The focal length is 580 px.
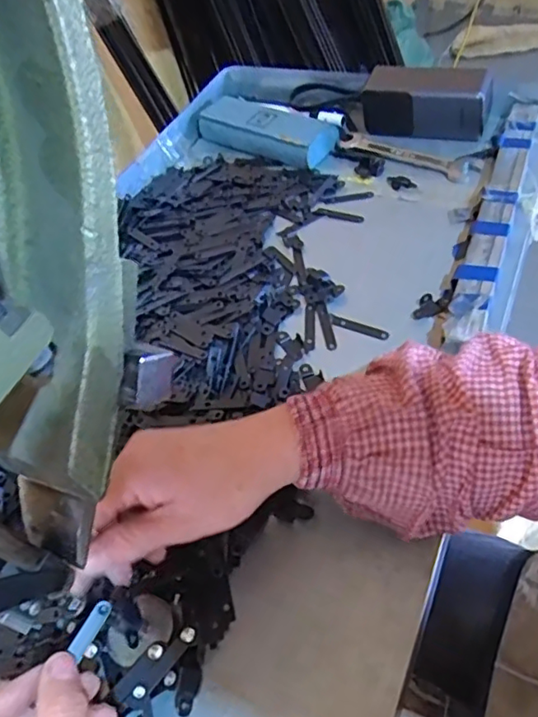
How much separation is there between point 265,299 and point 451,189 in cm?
21.9

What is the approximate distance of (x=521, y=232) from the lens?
1.659 ft

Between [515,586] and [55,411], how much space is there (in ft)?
1.461

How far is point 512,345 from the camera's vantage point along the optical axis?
1.136 ft

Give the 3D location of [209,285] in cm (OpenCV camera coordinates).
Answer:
(-5.0, -6.4, 53.0)

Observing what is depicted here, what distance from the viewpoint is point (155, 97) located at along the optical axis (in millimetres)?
1446

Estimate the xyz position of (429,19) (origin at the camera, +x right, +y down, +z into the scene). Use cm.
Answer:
(67.8, -141.4, 242.8)

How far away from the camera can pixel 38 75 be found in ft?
0.616

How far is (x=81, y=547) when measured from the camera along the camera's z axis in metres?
0.269

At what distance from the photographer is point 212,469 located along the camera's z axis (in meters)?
0.310

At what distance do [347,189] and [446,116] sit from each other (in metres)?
0.129

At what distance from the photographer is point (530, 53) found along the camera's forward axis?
2132 millimetres

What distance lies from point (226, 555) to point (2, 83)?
288mm

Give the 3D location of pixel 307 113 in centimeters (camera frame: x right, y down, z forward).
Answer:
(4.6, -27.3, 66.3)

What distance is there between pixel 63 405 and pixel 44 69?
11.0cm

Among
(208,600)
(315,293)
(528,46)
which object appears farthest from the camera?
(528,46)

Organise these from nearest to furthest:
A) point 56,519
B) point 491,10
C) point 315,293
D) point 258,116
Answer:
point 56,519
point 315,293
point 258,116
point 491,10

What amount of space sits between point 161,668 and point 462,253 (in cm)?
38.7

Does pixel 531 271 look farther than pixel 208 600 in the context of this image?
Yes

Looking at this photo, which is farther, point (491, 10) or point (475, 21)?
point (491, 10)

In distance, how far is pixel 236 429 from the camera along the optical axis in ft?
1.092

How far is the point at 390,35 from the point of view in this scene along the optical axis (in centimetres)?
162.0

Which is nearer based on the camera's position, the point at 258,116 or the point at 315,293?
the point at 315,293
